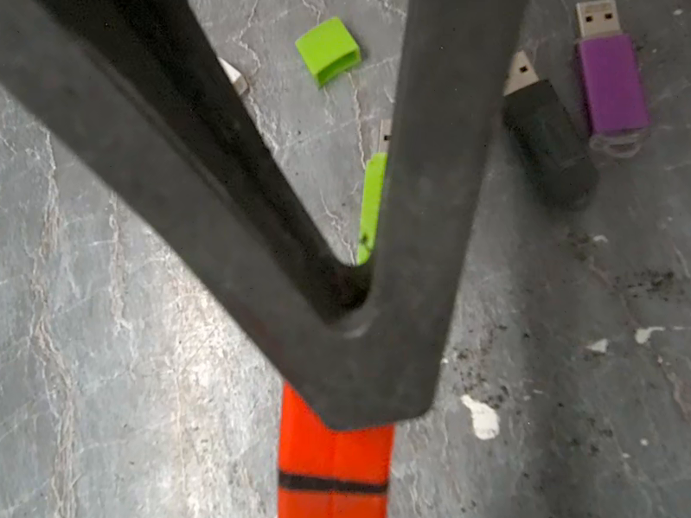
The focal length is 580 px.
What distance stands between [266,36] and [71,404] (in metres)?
0.140

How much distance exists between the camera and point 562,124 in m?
0.183

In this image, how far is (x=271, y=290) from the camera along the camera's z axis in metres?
0.065

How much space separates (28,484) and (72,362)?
1.49 inches

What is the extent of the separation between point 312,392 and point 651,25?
7.31 inches

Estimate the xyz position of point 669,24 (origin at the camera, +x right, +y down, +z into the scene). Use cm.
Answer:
(10.7, -7.2, 19.5)

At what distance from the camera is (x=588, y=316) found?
0.572ft

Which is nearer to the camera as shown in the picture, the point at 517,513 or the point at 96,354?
the point at 517,513

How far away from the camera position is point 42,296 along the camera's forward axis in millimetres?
204

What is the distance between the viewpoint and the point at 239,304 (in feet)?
0.215

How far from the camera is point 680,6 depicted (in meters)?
0.196

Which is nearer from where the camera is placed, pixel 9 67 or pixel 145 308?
pixel 9 67

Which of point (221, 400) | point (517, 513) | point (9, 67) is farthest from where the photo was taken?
point (221, 400)

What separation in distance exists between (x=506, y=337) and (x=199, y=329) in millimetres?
98

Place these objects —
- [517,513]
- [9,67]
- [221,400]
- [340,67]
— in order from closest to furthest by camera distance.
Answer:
[9,67], [517,513], [221,400], [340,67]

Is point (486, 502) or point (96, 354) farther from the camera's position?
point (96, 354)

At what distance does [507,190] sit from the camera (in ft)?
0.619

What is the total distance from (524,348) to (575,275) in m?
0.027

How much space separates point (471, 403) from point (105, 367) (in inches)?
4.69

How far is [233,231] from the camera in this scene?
0.060m

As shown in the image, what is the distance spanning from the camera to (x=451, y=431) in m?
0.171

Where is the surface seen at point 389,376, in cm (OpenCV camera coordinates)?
(0.5, 1.3, 7.1)

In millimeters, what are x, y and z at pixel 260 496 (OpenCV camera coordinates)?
(-26, 67, 174)
